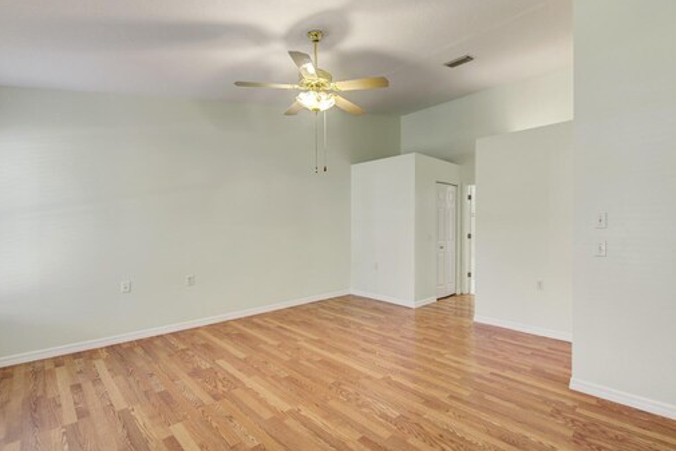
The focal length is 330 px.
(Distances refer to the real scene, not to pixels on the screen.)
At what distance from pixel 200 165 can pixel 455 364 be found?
150 inches

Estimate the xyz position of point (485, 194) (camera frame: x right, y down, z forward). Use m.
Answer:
(1.90, -0.40, 4.07)

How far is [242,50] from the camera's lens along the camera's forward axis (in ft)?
10.4

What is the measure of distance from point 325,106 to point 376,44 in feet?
2.98

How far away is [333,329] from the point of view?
162 inches

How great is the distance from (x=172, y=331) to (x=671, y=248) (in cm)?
494

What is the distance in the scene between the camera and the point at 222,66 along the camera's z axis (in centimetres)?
348

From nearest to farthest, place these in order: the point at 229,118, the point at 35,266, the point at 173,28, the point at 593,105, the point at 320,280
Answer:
the point at 593,105 < the point at 173,28 < the point at 35,266 < the point at 229,118 < the point at 320,280

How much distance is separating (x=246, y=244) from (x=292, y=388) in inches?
98.9

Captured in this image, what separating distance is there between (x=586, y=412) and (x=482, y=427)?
0.78 metres

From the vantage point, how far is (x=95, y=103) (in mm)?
3914

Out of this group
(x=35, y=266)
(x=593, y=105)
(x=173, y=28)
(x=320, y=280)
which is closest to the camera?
(x=593, y=105)

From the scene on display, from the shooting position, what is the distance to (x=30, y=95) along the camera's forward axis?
12.0ft

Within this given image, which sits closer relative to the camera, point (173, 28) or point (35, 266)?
point (173, 28)

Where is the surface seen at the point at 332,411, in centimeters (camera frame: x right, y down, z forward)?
(-2, 129, 239)

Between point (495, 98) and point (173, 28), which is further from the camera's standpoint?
point (495, 98)

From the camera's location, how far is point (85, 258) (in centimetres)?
391

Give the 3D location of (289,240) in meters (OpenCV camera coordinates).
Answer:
(-0.69, 0.22, 5.22)

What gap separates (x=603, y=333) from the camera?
229cm

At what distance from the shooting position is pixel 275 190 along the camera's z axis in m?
5.07

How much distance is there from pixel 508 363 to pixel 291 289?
3.23 m

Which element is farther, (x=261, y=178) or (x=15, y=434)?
(x=261, y=178)

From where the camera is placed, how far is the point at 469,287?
564cm
